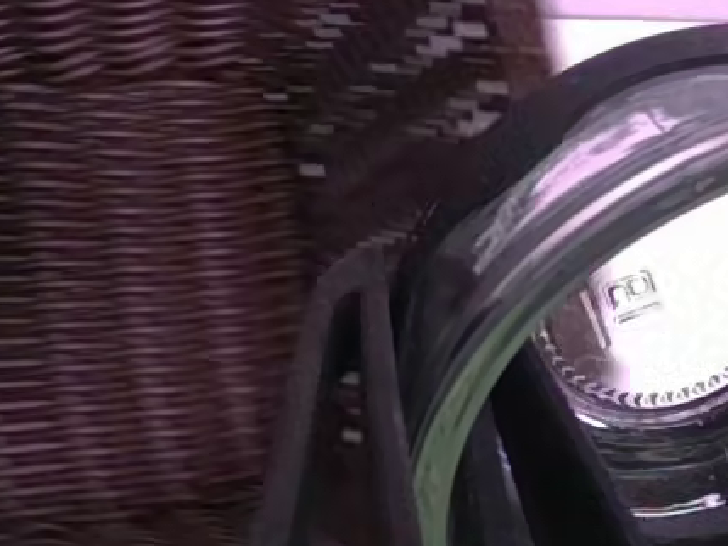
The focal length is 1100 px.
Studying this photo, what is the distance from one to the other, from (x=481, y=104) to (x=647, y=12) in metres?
0.180

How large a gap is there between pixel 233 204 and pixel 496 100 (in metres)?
0.096

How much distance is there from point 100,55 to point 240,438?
116 millimetres

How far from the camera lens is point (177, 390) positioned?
0.991 feet

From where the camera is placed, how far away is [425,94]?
0.924ft

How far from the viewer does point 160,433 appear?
297 mm

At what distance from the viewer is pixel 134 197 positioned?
12.35 inches

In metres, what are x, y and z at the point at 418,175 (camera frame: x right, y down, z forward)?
(0.013, -0.025, 0.284)

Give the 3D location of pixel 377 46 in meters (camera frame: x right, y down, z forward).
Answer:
(0.003, -0.060, 0.297)

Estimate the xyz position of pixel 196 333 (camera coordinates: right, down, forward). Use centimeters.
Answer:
(-4.8, 1.7, 30.9)

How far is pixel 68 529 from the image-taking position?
0.280 m

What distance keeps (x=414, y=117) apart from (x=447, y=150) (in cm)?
1.6

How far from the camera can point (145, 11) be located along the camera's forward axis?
0.974 feet

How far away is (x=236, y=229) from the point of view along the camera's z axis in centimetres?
32.2

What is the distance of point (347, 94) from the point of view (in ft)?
1.014

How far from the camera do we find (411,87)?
287mm
